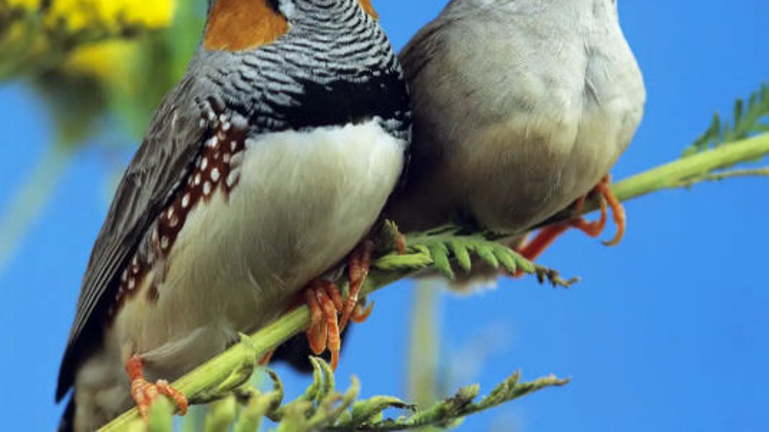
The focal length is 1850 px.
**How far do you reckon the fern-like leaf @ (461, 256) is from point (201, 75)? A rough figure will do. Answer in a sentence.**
The 3D distance between the fern-like leaf @ (461, 256) and point (201, 75) comes to 2 inches.

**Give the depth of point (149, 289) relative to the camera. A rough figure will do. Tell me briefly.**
The scene depth at point (149, 289) is 12 inches.

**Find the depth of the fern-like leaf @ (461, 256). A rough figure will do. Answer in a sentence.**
The photo places the fern-like leaf @ (461, 256) at a depth of 11 inches.

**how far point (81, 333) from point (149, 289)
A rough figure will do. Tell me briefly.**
The 3D distance between point (81, 333) and point (149, 289) comes to 1 inch.

